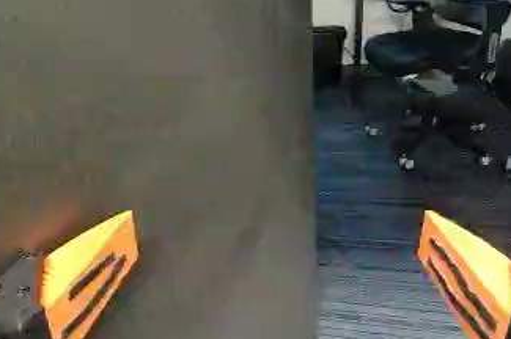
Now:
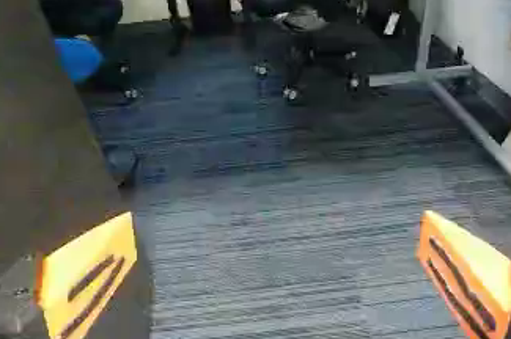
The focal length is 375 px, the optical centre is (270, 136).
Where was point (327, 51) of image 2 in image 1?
[450, 119]
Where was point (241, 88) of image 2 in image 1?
[343, 149]
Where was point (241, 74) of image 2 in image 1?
[342, 133]
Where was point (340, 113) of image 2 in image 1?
[469, 195]
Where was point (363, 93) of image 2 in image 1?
[497, 174]
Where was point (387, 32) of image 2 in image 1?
out of view
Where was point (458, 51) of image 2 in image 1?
out of view
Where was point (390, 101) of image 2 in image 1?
out of view
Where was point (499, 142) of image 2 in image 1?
out of view
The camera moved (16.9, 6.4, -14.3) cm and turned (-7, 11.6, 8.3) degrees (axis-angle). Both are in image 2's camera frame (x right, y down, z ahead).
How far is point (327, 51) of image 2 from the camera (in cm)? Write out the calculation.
Same point in image 1: (450, 119)
Lens distortion: small
Without the rotation = (450, 119) rotated by (7, -11.6, -8.3) degrees = (359, 56)
Shift in x = 359 - 327 = 32 px
Pixels from centre = 359 - 270 = 89 px
Depth = (focal length * move right - pixels from centre * move ahead) / shift = (375 * 16.9 - 89 * (-14.3)) / 32 = (6337.5 - (-1272.7)) / 32 = 7610.2 / 32 = 237.8 cm
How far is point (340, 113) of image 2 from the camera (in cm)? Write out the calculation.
Same point in image 1: (469, 195)
Lens distortion: small
Without the rotation = (469, 195) rotated by (7, -11.6, -8.3) degrees = (382, 124)
Shift in x = 382 - 340 = 42 px
Pixels from centre = 382 - 270 = 112 px
Depth = (focal length * move right - pixels from centre * move ahead) / shift = (375 * 16.9 - 112 * (-14.3)) / 42 = (6337.5 - (-1601.6)) / 42 = 7939.1 / 42 = 189.0 cm
